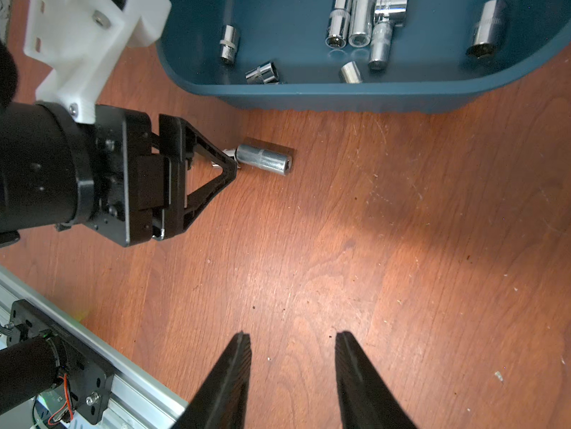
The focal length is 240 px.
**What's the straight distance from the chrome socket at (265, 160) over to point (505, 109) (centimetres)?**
17.3 centimetres

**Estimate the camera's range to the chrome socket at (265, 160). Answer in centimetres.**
20.3 centimetres

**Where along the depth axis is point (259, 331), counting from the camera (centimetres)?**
22.5 centimetres

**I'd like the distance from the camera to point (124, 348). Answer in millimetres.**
293 millimetres

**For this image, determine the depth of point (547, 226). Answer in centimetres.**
14.5 centimetres

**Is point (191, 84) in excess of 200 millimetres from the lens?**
Nope

